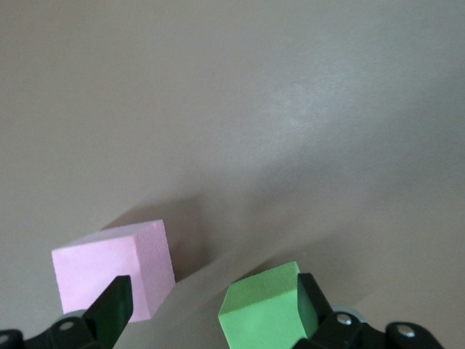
- Along the gripper's forward direction, how far do the fingertips have left to the purple block near x=133, y=250?
- 0.027 meters
- Does the extended centerline of the gripper come within 0.02 meters of the green block near x=259, y=313? (Y/N)
- N
- What left-right shift would put the TCP in line with the purple block near x=133, y=250?
- left by 0.057 meters
- how far till the fingertips are even with the green block near x=259, y=313
- 0.016 meters
